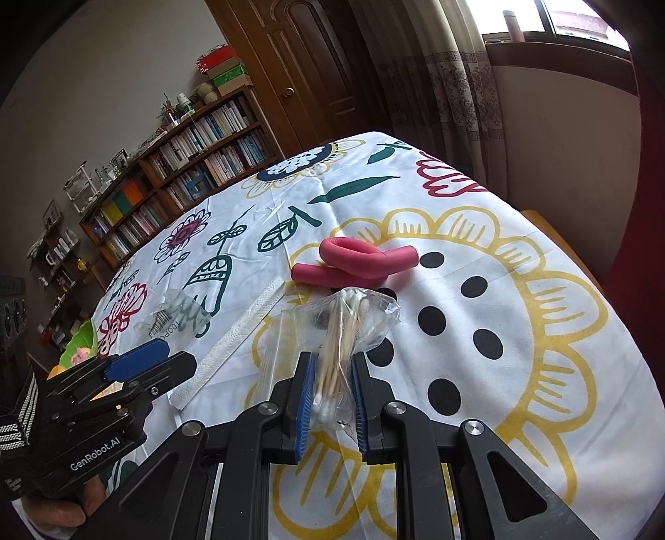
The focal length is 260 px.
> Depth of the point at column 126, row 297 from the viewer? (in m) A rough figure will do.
I'd estimate 0.35 meters.
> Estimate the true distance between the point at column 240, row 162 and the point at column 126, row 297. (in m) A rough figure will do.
roughly 1.34 meters
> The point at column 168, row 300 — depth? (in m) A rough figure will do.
About 0.27 meters.
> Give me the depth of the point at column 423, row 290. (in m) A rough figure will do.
The camera is 0.16 meters from the point at column 423, row 290.
